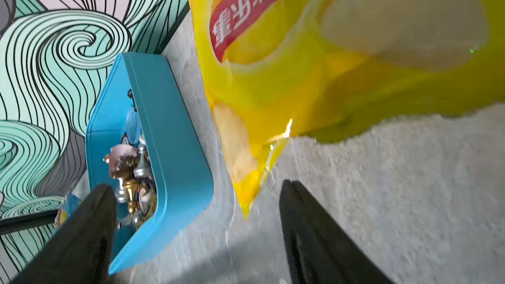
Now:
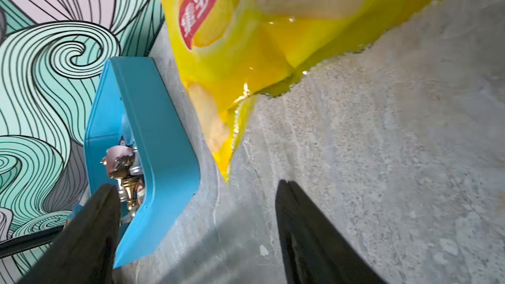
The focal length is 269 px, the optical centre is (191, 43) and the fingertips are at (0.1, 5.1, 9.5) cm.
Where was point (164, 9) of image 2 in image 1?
[191, 10]
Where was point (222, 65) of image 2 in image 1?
[262, 91]
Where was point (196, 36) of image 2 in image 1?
[230, 49]
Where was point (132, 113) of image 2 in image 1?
[145, 117]
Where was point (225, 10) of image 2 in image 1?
[274, 28]
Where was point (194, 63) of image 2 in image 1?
[225, 80]
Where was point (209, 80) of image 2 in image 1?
[242, 105]
